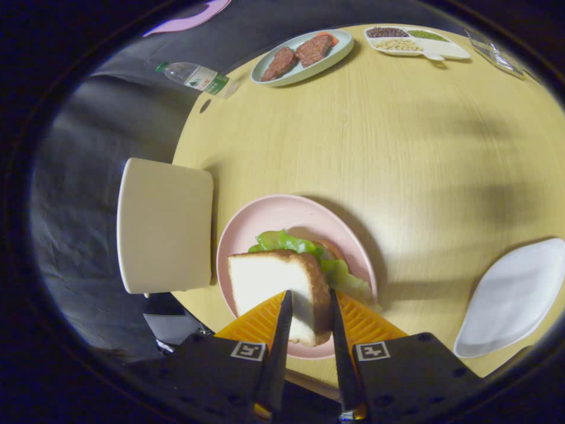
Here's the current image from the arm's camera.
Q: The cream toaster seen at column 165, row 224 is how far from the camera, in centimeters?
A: Approx. 24.5 cm
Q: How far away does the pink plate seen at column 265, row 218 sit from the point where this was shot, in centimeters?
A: Approx. 22.7 cm
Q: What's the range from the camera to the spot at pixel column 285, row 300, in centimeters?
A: Approx. 12.3 cm
